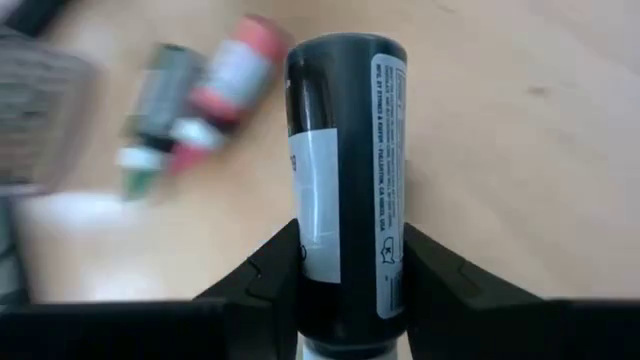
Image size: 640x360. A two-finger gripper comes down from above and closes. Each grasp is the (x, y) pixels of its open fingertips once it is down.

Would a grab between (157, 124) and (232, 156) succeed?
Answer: Yes

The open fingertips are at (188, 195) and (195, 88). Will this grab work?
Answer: No

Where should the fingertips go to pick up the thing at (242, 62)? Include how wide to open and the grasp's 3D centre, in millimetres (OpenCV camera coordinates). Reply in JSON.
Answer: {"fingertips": [[203, 47], [269, 100]], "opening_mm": 89, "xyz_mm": [-64, -80, 244]}

